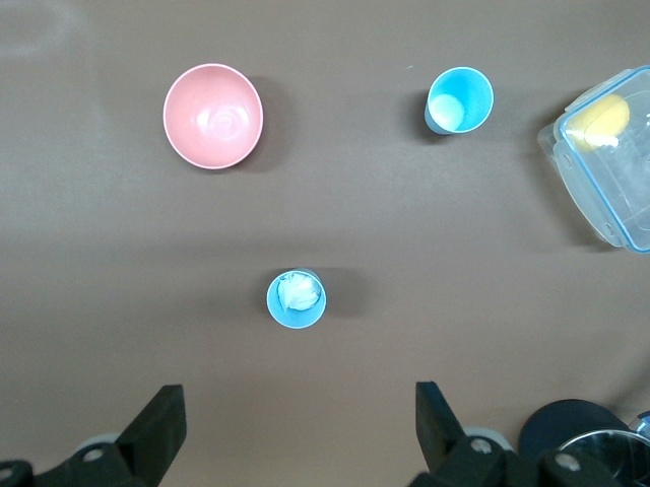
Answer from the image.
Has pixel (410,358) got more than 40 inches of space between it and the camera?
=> no
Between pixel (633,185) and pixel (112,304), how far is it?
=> 29.7 inches
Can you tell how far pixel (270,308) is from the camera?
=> 21.1 inches
